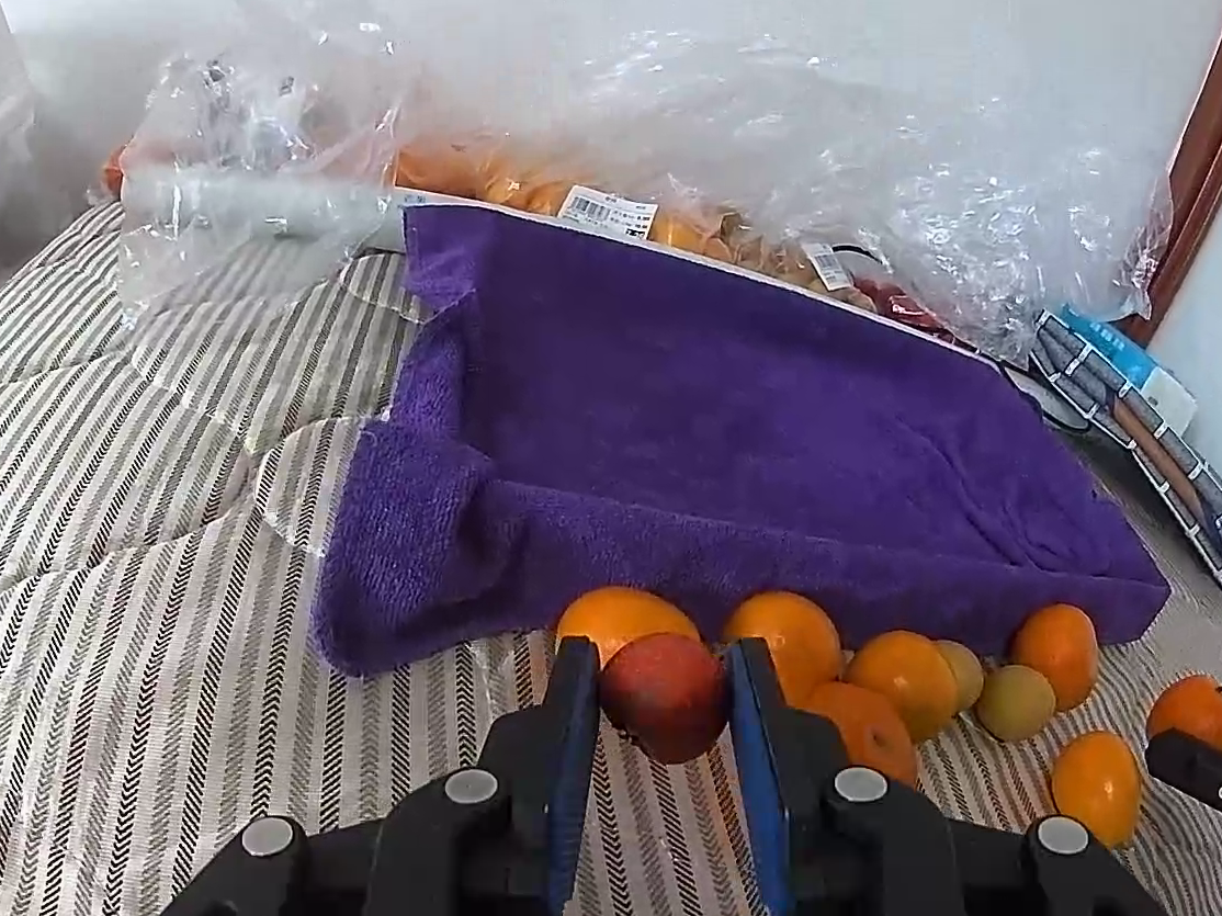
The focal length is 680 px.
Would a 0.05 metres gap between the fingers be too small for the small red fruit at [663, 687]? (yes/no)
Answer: No.
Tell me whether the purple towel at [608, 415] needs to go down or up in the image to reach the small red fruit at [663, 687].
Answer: Down.
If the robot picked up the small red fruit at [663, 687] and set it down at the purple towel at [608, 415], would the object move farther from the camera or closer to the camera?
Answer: Farther.
